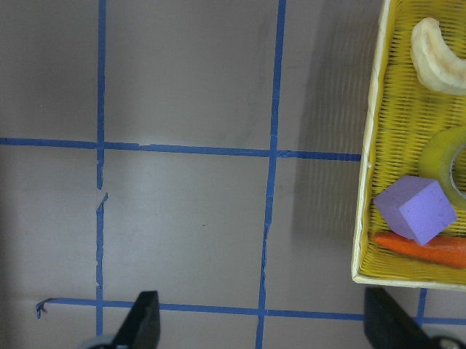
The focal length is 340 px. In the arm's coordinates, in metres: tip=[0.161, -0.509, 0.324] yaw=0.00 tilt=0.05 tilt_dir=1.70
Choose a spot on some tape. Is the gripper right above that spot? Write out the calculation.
Tape: pixel (440, 152)
Where the gripper would land: (246, 202)
Error right in the image ≈ 0.246 m
Error up in the image ≈ 0.066 m
Image right, in the arm's axes = (cos(yaw), sin(yaw)) = (cos(0.00), sin(0.00)) = (1.000, 0.000)
Image up, in the arm's axes = (-sin(yaw), cos(yaw)) = (0.000, 1.000)
Move = error right × image right + error up × image up = 0.246 × (1.000, 0.000) + 0.066 × (0.000, 1.000) = (0.246, 0.066) m
New position = tip + move = (0.161, -0.509) + (0.246, 0.066) = (0.407, -0.443) m
Distance to move = √(0.246² + 0.066²) = 0.255 m
Lined up (within 0.02 m)? 0.255 ≥ 0.02, so no
